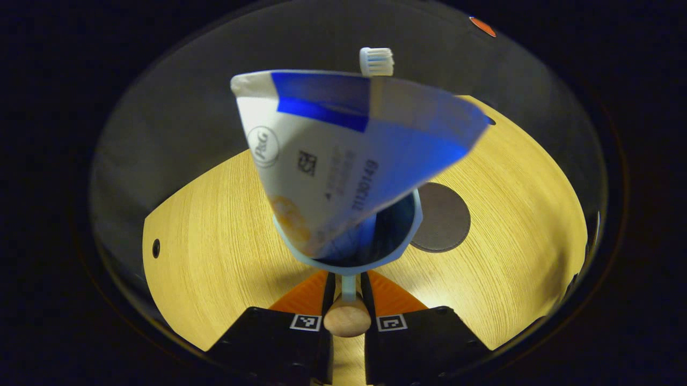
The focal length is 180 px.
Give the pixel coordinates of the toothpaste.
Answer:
(343, 161)

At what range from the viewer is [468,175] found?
0.707 ft

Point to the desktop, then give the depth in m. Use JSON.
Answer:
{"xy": [214, 252], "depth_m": 0.189}

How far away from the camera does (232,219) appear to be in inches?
8.36

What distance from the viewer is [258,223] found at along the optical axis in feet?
0.681

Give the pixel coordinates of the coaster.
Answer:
(445, 217)

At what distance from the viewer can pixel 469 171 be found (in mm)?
218

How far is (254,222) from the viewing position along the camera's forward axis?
0.684 feet

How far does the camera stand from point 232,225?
0.208 metres

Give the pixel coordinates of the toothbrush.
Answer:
[376, 61]

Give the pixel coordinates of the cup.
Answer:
(410,236)

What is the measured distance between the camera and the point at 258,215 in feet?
0.700

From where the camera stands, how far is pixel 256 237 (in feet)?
0.649
